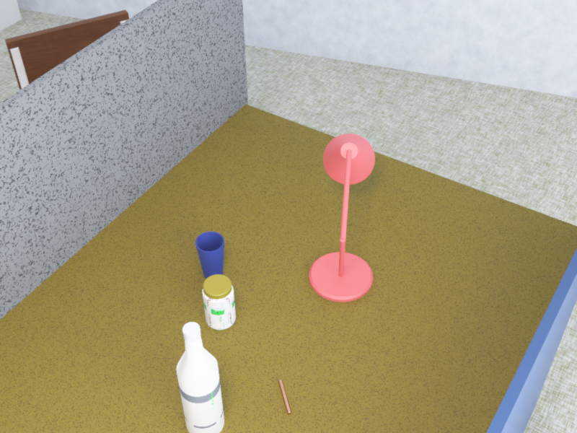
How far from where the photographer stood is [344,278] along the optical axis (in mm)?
1787

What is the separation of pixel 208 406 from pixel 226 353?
232mm

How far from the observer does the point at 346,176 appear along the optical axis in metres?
1.726

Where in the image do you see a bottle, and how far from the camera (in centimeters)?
(200, 385), 137.9 centimeters

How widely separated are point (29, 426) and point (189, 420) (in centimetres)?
33.3

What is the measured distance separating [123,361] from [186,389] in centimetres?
29.8

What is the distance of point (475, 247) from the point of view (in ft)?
6.176

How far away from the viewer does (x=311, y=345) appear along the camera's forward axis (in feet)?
5.478

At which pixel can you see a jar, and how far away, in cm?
[218,302], 163.1 cm

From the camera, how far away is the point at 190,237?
191.3cm

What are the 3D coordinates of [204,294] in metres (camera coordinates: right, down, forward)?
(-0.181, 0.169, 1.643)

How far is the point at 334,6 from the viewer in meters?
3.784

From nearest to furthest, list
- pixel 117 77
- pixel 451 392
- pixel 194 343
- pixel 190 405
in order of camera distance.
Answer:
pixel 194 343 → pixel 190 405 → pixel 451 392 → pixel 117 77

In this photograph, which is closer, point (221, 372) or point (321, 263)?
point (221, 372)

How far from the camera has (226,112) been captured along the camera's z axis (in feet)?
7.383

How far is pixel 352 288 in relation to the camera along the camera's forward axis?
5.788 feet

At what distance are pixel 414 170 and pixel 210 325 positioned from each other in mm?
751

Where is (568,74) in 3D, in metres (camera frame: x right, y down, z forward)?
(1.342, -0.679, 3.653)

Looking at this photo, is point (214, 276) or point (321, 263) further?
point (321, 263)
